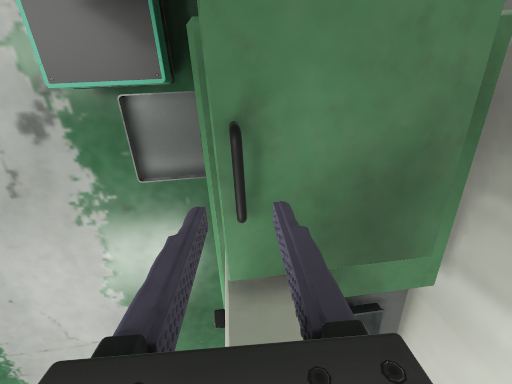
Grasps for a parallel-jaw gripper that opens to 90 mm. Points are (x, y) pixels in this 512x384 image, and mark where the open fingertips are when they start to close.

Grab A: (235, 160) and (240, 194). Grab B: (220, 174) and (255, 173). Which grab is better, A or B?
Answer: B

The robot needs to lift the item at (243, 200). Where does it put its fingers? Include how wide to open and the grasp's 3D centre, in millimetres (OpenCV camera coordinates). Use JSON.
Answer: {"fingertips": [[222, 172], [252, 170]], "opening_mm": 34, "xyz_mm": [-21, -24, 274]}

